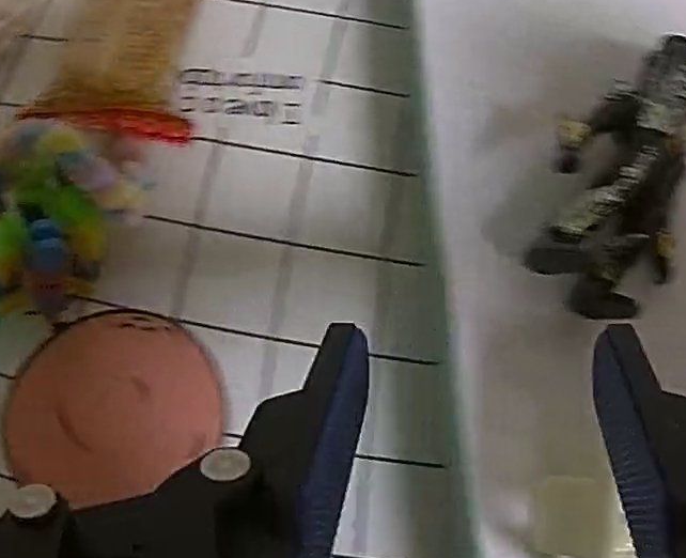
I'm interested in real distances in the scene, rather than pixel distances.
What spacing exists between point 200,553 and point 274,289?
0.415ft

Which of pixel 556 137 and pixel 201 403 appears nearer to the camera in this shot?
pixel 201 403

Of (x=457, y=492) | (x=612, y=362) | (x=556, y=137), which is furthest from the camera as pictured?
(x=556, y=137)

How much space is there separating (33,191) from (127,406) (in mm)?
65

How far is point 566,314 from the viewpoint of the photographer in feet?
0.63

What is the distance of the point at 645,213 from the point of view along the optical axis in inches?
7.01

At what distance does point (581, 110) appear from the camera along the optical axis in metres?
0.22

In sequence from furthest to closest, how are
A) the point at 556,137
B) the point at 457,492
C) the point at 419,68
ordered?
the point at 556,137 > the point at 419,68 > the point at 457,492

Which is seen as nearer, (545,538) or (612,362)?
(612,362)

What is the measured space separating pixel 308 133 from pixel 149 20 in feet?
0.21

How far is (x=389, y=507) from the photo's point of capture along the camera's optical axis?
0.18 metres

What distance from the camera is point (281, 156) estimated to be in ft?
0.68

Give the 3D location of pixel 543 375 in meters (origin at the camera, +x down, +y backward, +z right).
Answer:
(0.030, -0.187, 0.058)

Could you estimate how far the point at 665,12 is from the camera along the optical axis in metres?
0.23

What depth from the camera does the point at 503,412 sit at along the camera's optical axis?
0.18 meters

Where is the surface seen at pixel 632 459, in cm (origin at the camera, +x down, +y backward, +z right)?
(2.8, -8.8, 4.1)

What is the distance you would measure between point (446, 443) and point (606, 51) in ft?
0.51

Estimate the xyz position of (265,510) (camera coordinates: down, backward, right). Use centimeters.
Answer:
(3.0, -8.2, -1.1)

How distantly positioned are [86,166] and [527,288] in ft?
0.43

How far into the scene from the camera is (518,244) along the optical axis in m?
0.20

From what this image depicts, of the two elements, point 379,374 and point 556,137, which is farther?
point 556,137

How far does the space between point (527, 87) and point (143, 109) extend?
0.13 meters

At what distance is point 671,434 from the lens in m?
0.08
